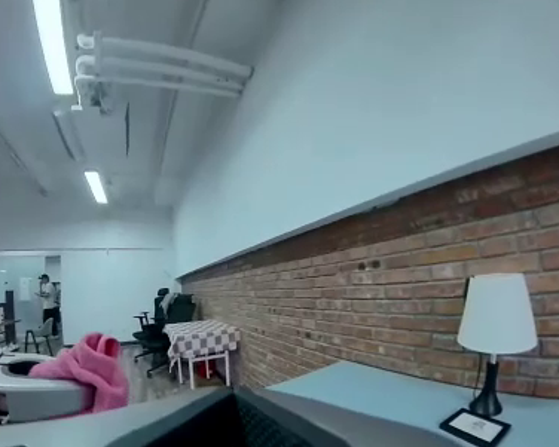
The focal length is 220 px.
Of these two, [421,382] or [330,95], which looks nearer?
[421,382]

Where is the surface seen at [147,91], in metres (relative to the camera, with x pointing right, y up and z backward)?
(-1.260, 1.417, -1.945)

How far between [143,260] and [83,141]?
8.725ft

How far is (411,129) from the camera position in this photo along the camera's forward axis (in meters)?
0.688

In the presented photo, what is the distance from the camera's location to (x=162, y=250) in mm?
4080

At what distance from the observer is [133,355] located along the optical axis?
2725mm

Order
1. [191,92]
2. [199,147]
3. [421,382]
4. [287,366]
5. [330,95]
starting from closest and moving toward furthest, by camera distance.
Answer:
[421,382] < [330,95] < [287,366] < [191,92] < [199,147]

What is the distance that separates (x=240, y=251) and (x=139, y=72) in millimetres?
1585

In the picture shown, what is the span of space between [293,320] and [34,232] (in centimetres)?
502.3

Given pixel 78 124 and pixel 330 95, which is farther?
pixel 78 124

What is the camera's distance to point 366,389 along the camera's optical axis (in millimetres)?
625

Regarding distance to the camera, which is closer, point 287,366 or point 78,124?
point 287,366

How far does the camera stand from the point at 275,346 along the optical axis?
4.504 feet

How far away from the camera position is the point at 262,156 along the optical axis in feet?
4.761

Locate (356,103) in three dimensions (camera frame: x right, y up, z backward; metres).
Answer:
(0.309, 0.479, -0.866)

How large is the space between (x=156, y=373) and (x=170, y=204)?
10.922 ft

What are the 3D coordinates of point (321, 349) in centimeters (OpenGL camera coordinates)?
(24.2, -64.5, -105.3)

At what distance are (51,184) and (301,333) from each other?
15.507 ft

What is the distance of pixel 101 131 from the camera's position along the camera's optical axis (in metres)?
1.814

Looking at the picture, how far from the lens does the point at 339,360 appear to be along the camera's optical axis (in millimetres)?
952

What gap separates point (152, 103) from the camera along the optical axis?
2.108m

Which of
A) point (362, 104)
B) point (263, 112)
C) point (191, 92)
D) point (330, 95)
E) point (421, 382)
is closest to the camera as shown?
point (421, 382)

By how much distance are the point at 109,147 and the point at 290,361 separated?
109.15 inches
